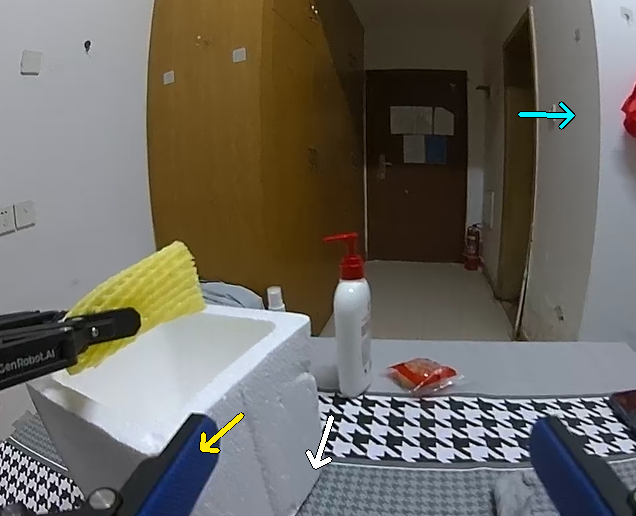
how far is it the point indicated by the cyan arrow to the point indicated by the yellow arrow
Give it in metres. approximately 1.72 m
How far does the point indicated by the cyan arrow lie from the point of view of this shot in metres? approximately 1.26 m
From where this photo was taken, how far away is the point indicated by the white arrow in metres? approximately 0.31 m
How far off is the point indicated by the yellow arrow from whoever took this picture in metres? approximately 0.10 m
